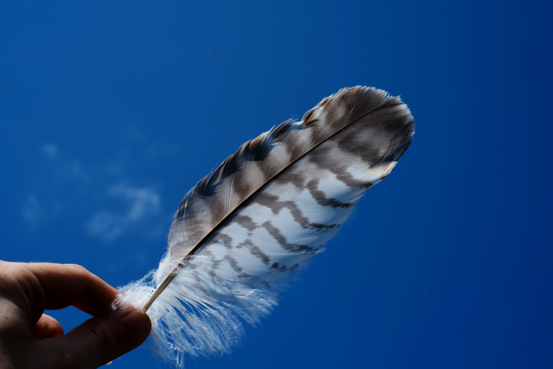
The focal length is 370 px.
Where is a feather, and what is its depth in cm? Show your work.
Pixel: (265, 219)
Edges: (153, 337), (389, 95)
Apparent size = √((389 − 153)² + (337 − 95)²) = 338 px
Actual size ≈ 15.0 cm
Depth = focal length × actual size / apparent size = 370 × 15.0 / 338 = 16.4 cm
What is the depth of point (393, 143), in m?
0.152
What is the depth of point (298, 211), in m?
0.163
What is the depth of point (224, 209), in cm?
16.8
